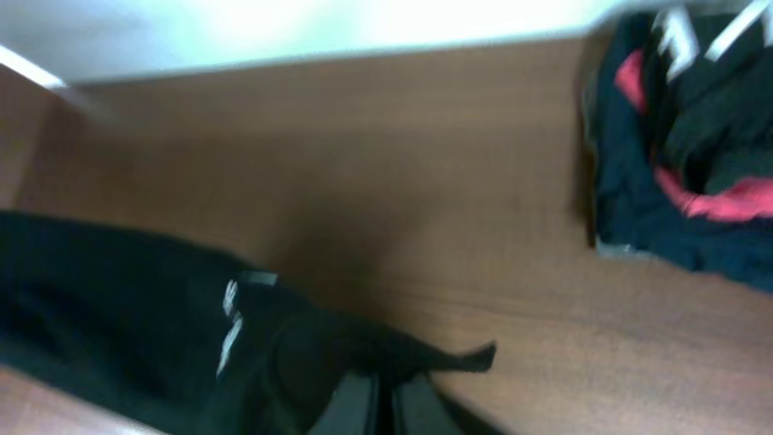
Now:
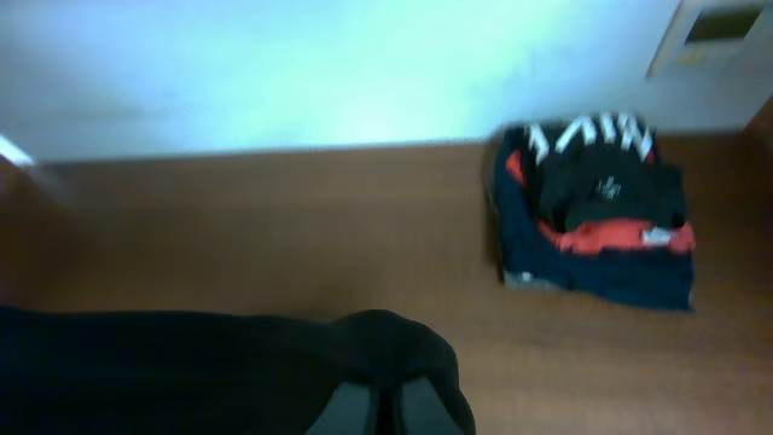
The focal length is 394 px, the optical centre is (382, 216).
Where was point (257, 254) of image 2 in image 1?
[291, 195]
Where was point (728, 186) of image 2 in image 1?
out of view
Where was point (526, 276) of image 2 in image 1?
[628, 247]
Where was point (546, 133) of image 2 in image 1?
[695, 25]
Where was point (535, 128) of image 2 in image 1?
[676, 16]
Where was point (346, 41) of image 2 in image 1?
out of view
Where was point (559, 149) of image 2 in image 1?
[714, 54]
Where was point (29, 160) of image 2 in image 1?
[60, 81]
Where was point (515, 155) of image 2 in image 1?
[633, 59]
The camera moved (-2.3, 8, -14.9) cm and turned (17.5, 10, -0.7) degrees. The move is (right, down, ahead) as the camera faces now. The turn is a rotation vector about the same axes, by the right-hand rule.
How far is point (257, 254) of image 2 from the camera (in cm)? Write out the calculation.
In image 1: (291, 195)
Lens distortion: small
Without the rotation = (291, 195) rotated by (-17.5, -10, 0.7) degrees = (209, 319)
Shift in y = 319 - 254 = 65 px
Pixels from centre = 319 - 216 = 103 px
Depth = (focal length * move down - pixels from centre * move ahead) / shift = (394 * 8 - 103 * (-14.9)) / 65 = (3152 - (-1534.7)) / 65 = 4686.7 / 65 = 72.1 cm
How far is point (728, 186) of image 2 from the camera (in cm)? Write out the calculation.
In image 1: out of view, so can't triangulate
Depth ~ 66.4 cm
